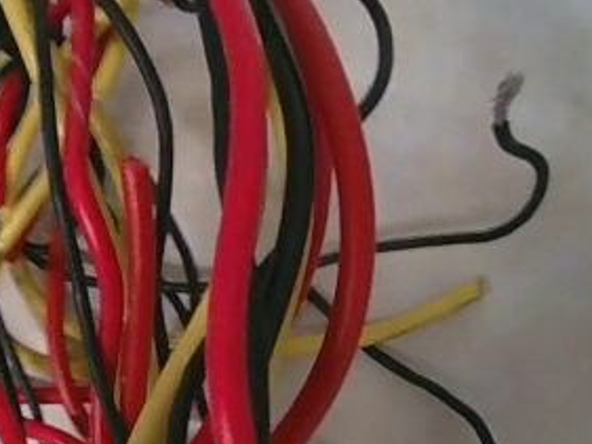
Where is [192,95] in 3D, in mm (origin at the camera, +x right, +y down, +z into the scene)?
(-18, -22, 147)

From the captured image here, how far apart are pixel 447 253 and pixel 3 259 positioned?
71 millimetres

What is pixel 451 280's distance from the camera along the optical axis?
0.136m

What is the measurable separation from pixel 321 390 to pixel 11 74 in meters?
0.076

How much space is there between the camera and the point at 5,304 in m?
0.137

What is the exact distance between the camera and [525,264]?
13.5 centimetres

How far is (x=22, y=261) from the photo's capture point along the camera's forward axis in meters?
0.132

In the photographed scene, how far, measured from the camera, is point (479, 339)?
0.134m

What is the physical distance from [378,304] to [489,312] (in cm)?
1.7

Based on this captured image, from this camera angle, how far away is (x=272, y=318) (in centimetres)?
7.3

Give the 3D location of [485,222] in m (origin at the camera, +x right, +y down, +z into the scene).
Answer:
(0.029, 0.000, 0.137)

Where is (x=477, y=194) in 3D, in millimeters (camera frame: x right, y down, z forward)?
(28, -4, 138)

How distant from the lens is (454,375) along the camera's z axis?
0.133m

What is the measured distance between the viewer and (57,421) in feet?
0.438

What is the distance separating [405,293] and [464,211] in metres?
0.016

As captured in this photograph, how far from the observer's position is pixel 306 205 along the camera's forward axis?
0.252 feet

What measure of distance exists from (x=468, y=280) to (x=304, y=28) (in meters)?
0.067

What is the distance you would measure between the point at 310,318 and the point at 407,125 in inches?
1.40
